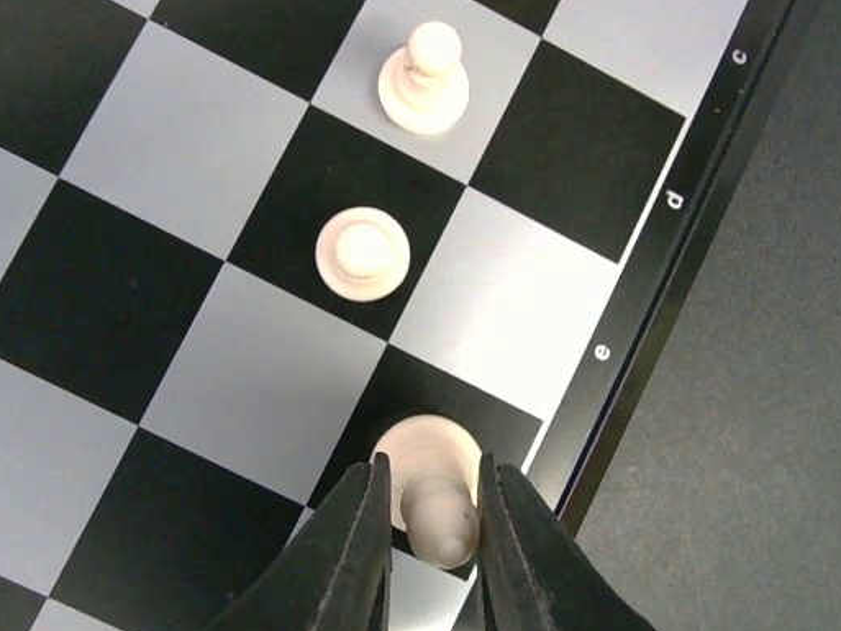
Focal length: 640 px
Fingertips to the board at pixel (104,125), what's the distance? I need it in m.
0.083 meters in a straight line.

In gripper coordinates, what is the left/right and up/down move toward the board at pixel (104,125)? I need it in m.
It's 0.058 meters to the left and 0.047 meters up.

